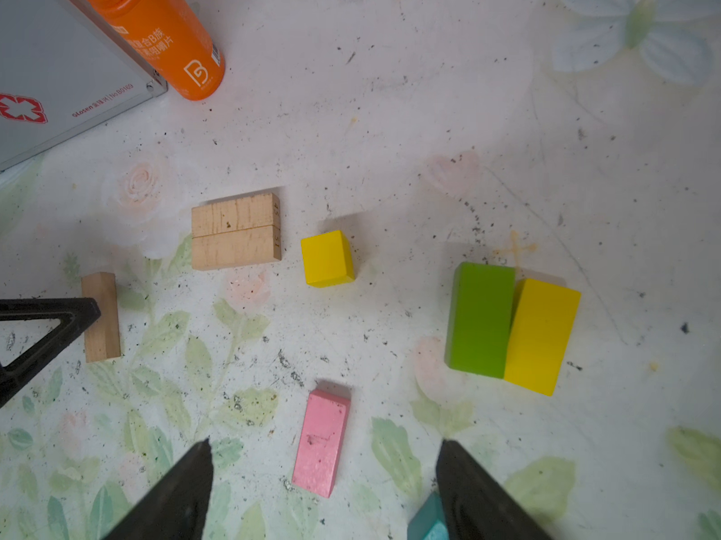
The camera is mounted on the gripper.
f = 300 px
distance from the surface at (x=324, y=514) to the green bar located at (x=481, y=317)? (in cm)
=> 17.0 cm
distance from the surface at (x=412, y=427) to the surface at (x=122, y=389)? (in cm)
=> 25.5 cm
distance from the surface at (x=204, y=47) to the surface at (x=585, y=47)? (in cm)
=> 27.8 cm
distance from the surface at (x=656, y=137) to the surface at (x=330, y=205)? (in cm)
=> 20.8 cm
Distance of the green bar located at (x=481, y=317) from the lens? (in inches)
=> 7.3 in
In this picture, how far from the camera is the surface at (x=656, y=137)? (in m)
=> 0.213 m
